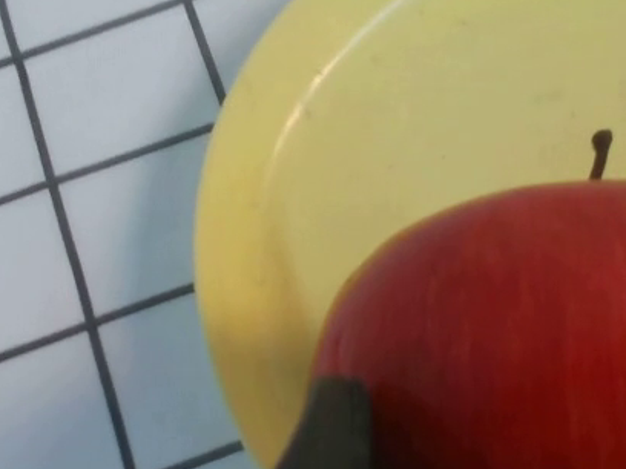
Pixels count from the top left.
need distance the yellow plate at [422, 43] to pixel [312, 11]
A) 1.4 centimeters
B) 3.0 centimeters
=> B
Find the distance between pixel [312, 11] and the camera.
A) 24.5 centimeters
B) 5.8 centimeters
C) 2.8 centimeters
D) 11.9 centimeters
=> A
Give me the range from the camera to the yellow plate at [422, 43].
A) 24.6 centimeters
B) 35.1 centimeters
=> A
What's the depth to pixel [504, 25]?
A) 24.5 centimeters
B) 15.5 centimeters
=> A
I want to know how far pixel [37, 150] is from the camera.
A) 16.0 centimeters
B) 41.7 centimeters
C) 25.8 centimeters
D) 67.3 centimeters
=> C
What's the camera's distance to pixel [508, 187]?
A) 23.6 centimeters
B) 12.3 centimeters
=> A
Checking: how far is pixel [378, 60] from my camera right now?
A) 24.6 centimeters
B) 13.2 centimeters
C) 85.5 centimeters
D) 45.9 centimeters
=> A
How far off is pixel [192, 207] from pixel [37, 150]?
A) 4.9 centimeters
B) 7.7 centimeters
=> A
